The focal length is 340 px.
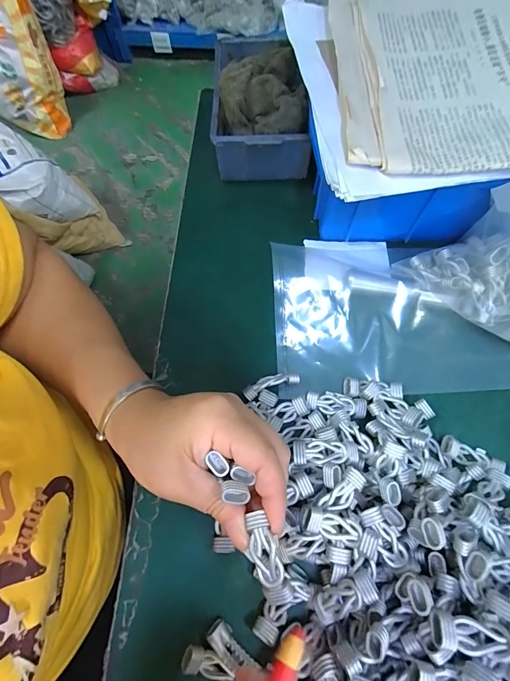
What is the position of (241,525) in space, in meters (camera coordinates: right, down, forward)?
(-0.007, 0.102, 0.189)

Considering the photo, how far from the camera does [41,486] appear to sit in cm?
18.9

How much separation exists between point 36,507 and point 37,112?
212.0 cm

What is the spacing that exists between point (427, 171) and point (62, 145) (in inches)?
75.56

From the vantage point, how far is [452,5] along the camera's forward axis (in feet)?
0.929

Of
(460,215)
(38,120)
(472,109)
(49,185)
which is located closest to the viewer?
(472,109)

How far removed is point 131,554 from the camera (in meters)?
0.239

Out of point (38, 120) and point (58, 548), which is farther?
point (38, 120)

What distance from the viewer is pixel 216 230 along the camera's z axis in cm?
34.0

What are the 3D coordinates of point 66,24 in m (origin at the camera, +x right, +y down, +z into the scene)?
(-0.960, -1.607, 1.733)

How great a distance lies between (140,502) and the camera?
250mm

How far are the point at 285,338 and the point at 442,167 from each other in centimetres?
16.3

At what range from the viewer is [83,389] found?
246 mm

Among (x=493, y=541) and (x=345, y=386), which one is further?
(x=345, y=386)

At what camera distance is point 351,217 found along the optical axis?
0.285m

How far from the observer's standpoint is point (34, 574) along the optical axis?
0.185 metres

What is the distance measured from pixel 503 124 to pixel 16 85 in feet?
7.114

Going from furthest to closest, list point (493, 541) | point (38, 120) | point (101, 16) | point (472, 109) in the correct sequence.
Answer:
1. point (101, 16)
2. point (38, 120)
3. point (472, 109)
4. point (493, 541)

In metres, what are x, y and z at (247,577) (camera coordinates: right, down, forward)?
(-0.005, 0.160, 0.231)

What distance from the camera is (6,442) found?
0.559ft

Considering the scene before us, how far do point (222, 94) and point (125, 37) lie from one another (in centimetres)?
217.5

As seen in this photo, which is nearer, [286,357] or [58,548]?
[58,548]

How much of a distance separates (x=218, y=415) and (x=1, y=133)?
140.0cm
